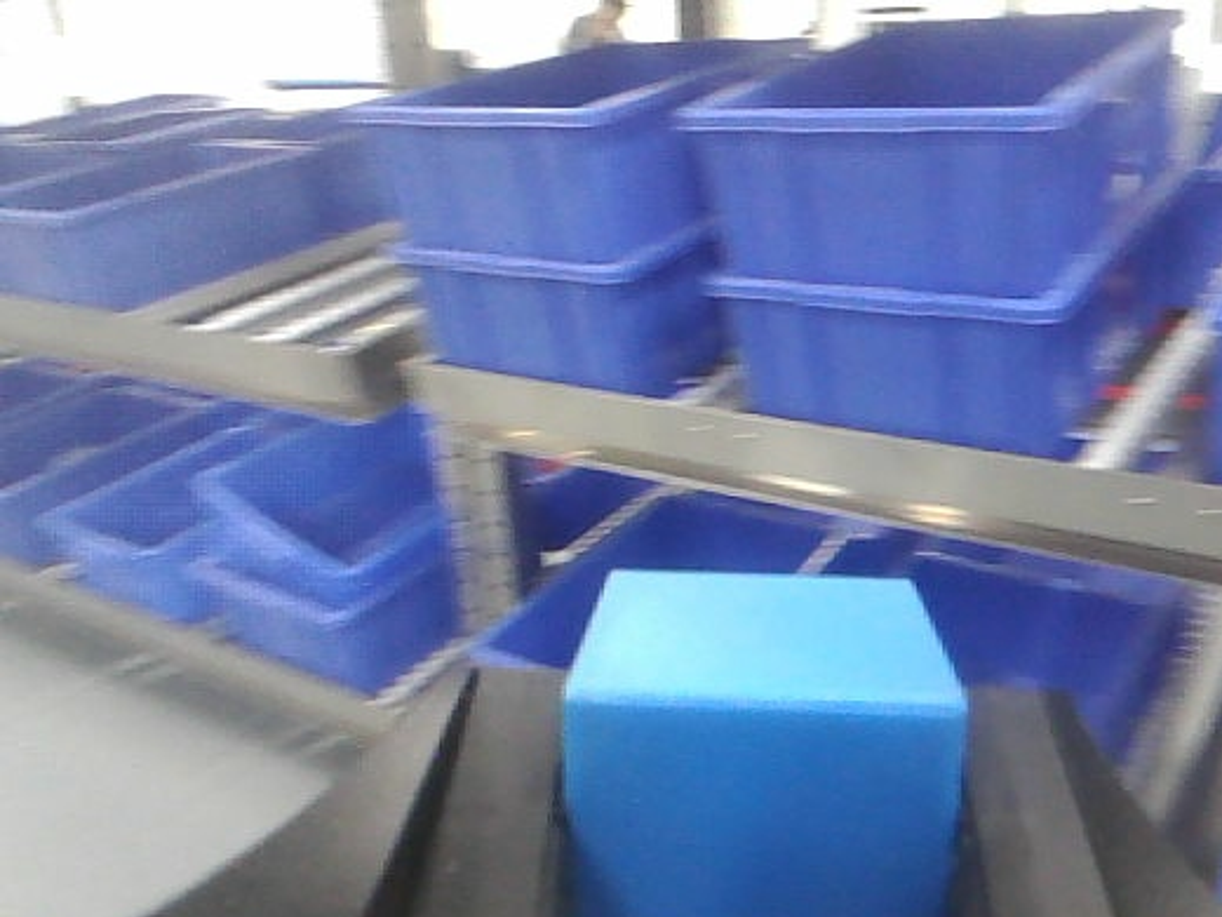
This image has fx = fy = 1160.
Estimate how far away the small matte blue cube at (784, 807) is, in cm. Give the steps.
Actual span ≈ 3.2 cm
Endpoints: (566, 800), (956, 814)
Span in pixels = √((956 - 566)² + (814 - 800)²) = 390 px
Depth = focal length × actual span / span in pixels = 1160 × 3.2 / 390 = 9.5 cm
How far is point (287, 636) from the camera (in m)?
1.924
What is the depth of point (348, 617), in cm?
181.3
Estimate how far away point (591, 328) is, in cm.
120.6
